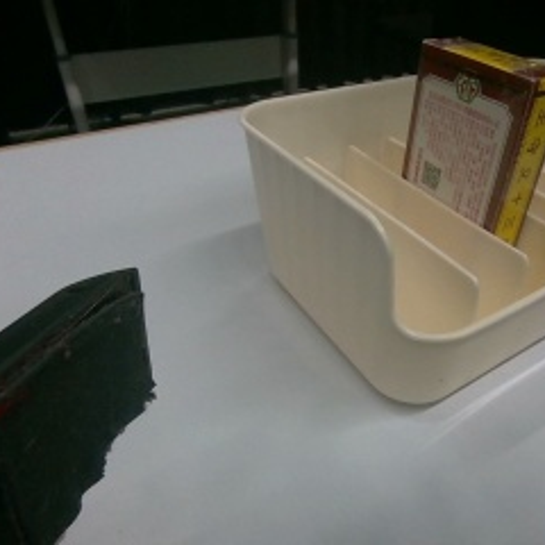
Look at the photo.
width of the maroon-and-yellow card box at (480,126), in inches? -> I'd say 2.5 inches.
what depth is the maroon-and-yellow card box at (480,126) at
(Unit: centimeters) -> Maybe 21.0 centimeters.
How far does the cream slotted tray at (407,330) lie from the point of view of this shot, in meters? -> Maybe 0.175 meters.
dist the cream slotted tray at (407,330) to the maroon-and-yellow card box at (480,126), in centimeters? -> I'd say 9.7 centimeters.
